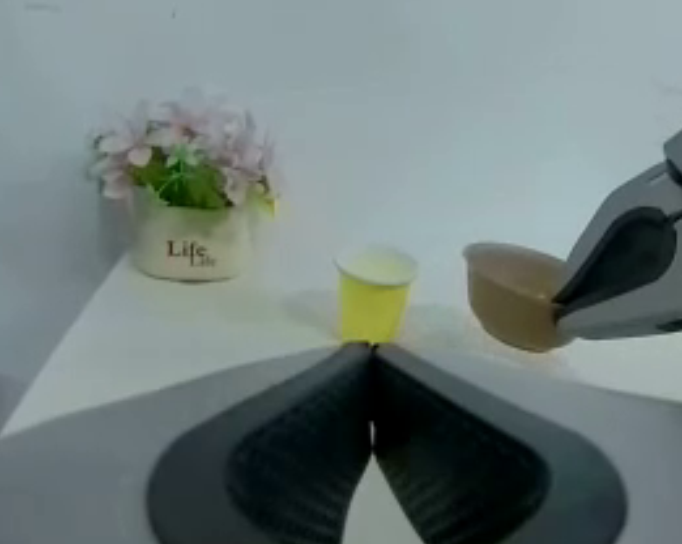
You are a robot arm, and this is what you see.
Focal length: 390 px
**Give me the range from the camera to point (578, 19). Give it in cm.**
approximately 46.3 cm

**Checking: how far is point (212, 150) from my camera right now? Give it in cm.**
approximately 35.0 cm

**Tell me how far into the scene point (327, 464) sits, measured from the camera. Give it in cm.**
approximately 9.9 cm

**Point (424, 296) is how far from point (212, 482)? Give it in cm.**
approximately 39.4 cm

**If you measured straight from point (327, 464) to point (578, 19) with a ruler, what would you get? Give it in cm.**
approximately 67.5 cm

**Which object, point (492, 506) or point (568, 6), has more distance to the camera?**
point (568, 6)

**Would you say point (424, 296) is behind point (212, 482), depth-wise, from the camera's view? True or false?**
true

